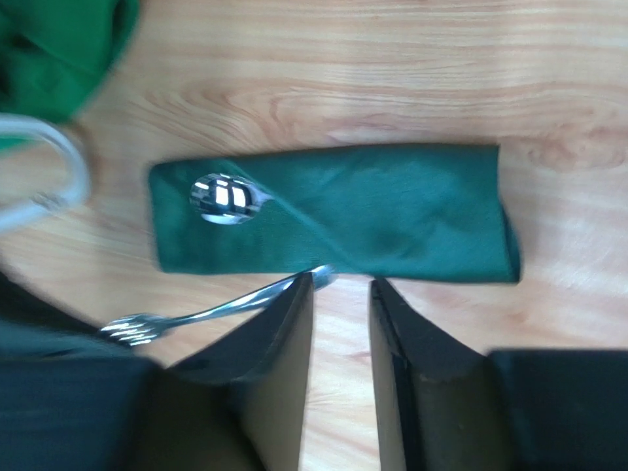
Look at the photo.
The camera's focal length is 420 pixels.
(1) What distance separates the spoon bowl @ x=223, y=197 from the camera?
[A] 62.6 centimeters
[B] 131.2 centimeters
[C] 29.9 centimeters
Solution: C
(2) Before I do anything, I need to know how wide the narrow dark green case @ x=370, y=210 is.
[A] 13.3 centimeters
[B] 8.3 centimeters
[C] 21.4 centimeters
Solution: B
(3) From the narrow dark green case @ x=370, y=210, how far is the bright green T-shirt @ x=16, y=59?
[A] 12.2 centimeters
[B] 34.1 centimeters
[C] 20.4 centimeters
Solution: B
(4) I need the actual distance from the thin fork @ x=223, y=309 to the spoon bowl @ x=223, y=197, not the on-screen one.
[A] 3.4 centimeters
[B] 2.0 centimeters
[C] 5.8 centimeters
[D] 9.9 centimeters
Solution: D
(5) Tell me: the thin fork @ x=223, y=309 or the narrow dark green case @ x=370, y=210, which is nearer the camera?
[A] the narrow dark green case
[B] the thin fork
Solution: A
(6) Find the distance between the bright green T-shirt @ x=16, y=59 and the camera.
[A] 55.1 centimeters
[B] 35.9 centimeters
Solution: B
